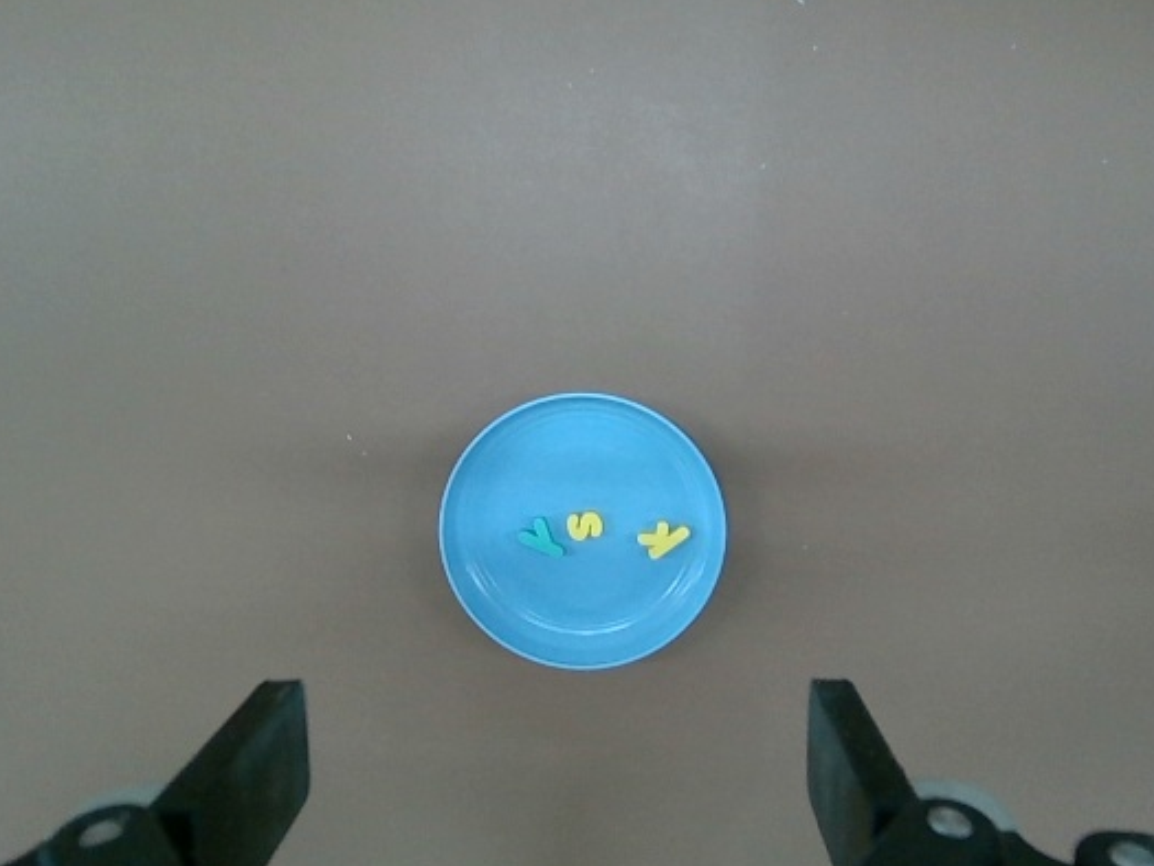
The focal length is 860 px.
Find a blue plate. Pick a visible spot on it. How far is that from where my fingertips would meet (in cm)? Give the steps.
Where the fingertips would meet: at (559, 698), depth ~ 16.4 cm
Blue plate: at (585, 603), depth ~ 61.4 cm
Forward = object depth - fingertip depth = 61.4 - 16.4 = 45.0 cm
Right of the fingertips ~ -1.0 cm
Down from the fingertips ~ 10.1 cm
Straight-line distance = sqrt(forward**2 + right**2 + down**2) = sqrt(45.0**2 + (-1.0)**2 + 10.1**2) = 46.1 cm
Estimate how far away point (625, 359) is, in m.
0.597
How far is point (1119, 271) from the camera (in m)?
0.588
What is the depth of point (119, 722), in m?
0.632
